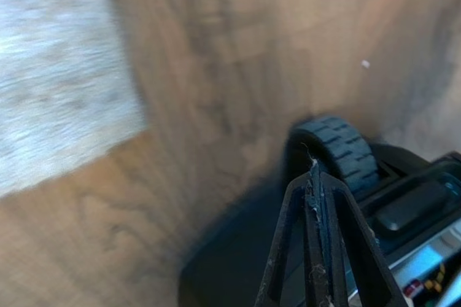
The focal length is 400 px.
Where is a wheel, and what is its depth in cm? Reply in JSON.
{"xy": [323, 139], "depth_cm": 48.7}
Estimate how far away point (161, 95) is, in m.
0.412
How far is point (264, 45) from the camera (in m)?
0.446
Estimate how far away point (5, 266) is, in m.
0.434
